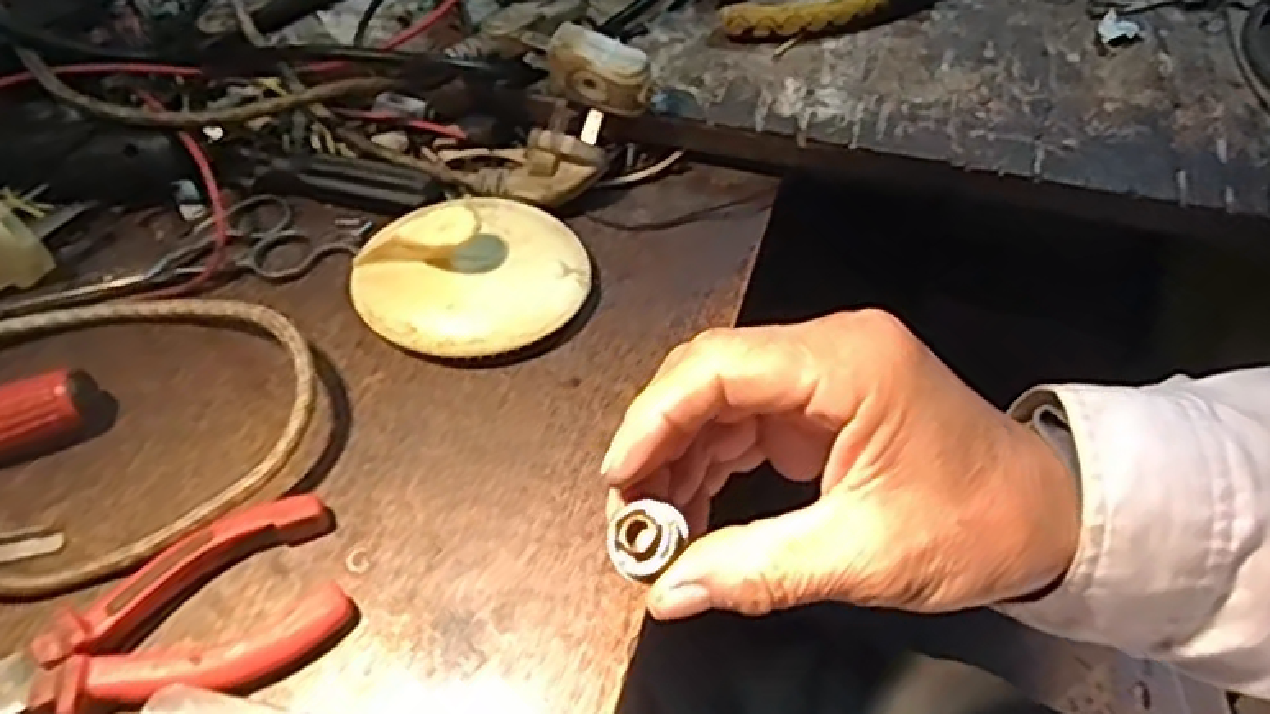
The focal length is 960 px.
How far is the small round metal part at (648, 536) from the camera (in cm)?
26.2
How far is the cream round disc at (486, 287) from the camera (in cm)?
37.7
